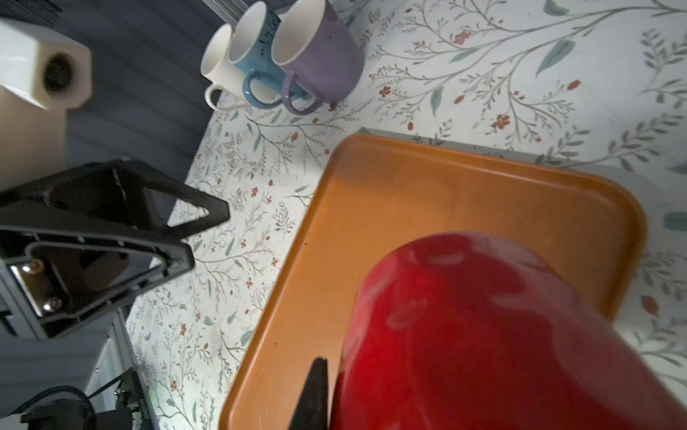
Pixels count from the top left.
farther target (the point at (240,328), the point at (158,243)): The point at (240,328)
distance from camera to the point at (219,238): 45.7 centimetres
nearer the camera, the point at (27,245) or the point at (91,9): The point at (27,245)
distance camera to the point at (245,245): 40.7 centimetres
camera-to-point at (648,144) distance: 17.4 centimetres
